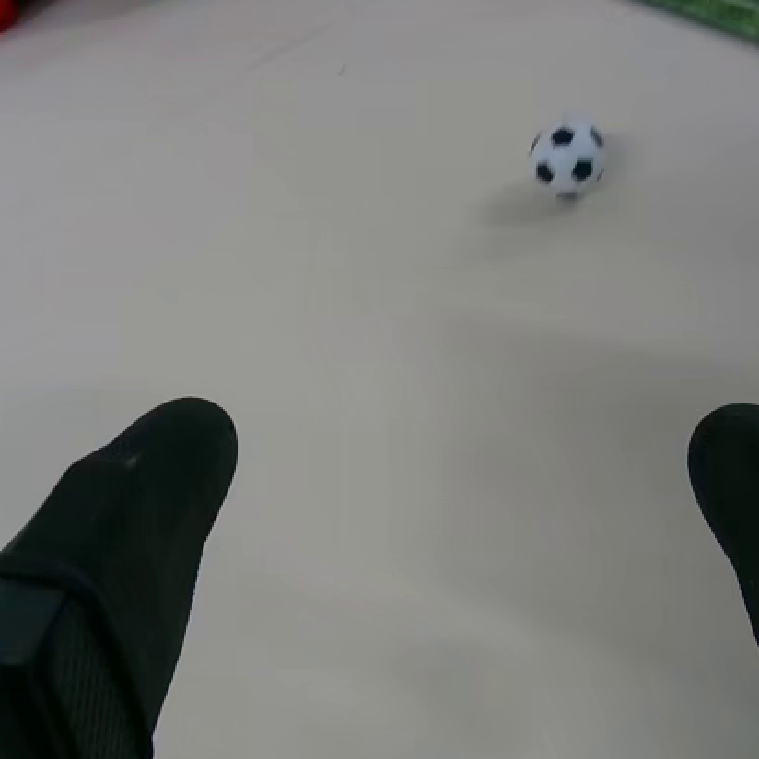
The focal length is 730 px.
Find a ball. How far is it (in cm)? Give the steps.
Position in the image: (570, 159)
Edges: (534, 175), (604, 140)
Size in pixels = sqrt((604 - 534)^2 + (175 - 140)^2) = 78 px
Real size: about 2.5 cm
Depth = focal length * real size / size in pixels = 730 * 2.5 / 78 = 23.4 cm
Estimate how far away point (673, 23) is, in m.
0.29
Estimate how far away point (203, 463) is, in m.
0.09
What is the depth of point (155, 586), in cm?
7.6
